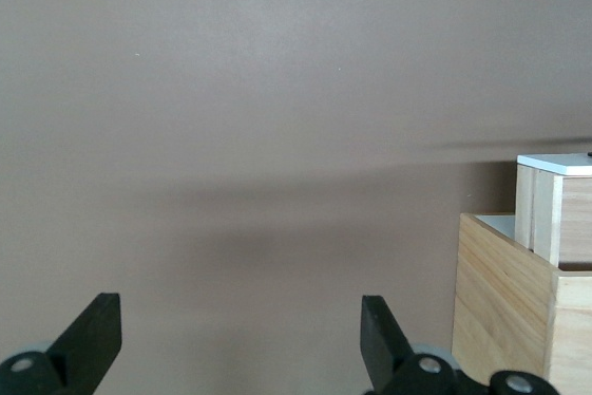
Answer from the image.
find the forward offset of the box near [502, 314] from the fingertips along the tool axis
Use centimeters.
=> 30 centimeters
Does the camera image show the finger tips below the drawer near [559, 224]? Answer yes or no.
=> yes
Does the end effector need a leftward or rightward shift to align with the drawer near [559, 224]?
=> right
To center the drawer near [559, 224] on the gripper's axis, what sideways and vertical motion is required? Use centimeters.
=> right: 30 centimeters, then down: 3 centimeters
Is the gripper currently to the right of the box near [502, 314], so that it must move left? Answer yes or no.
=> no
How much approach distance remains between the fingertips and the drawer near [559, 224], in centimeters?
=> 24 centimeters
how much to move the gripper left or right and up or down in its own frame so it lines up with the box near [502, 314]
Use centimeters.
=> right: 28 centimeters, then down: 16 centimeters
